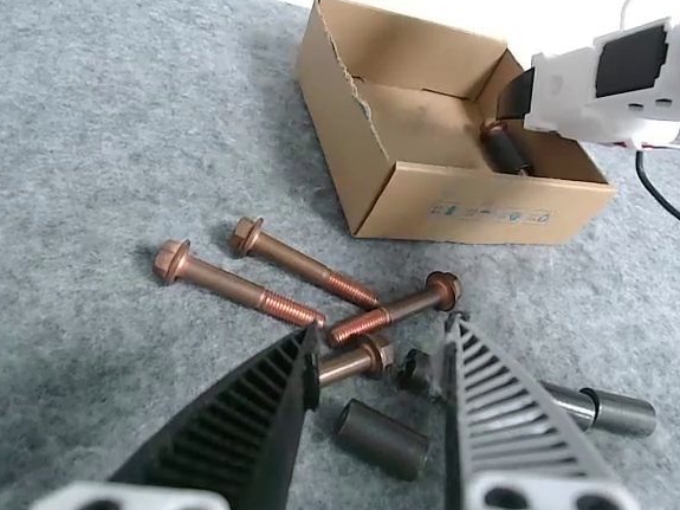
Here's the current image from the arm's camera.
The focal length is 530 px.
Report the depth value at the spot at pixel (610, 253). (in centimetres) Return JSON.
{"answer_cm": 35.1}
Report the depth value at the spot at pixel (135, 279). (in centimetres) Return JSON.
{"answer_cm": 22.1}
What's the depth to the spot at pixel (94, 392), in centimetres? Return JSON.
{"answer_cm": 18.9}
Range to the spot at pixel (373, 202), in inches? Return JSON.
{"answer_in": 10.1}
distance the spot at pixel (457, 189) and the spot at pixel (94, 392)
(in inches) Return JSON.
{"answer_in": 7.1}
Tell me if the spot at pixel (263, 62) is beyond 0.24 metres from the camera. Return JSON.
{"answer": true}
